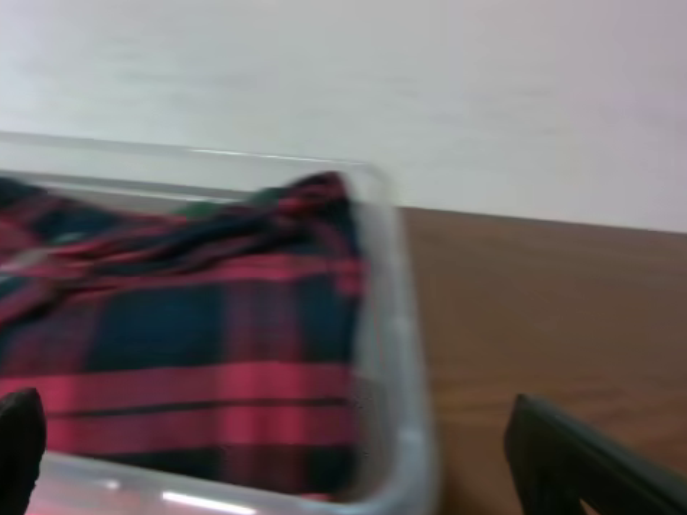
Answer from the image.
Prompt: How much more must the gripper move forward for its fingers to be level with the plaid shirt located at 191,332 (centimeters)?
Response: 7.6 centimetres

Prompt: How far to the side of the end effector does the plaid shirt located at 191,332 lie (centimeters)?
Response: left 3.1 centimetres

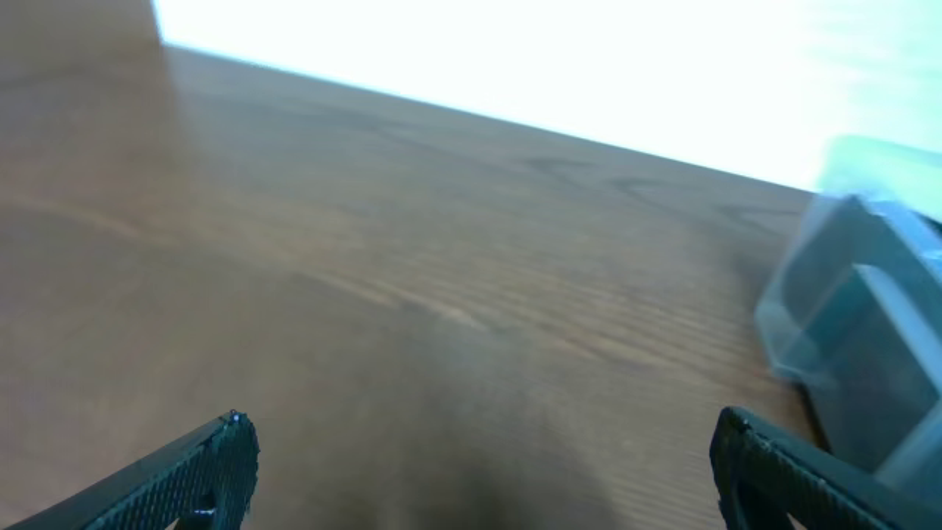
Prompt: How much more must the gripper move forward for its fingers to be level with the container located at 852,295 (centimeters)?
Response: 14.8 centimetres

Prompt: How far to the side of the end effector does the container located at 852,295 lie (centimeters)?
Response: right 20.1 centimetres

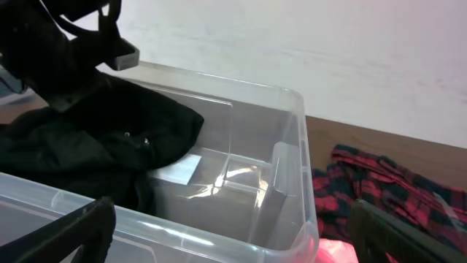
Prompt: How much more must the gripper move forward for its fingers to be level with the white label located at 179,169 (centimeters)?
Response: 22.1 centimetres

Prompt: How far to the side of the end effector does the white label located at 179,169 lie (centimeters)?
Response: left 7.8 centimetres

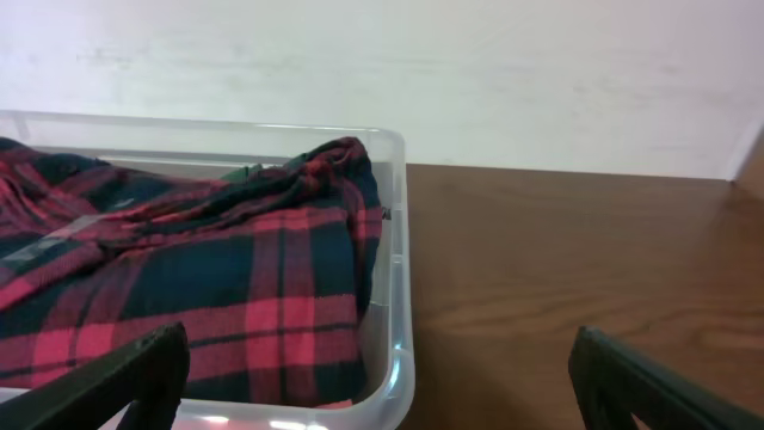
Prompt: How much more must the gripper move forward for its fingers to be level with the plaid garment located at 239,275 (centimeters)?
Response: 7.2 centimetres

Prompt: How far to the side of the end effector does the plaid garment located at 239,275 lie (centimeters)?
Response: left 6.2 centimetres

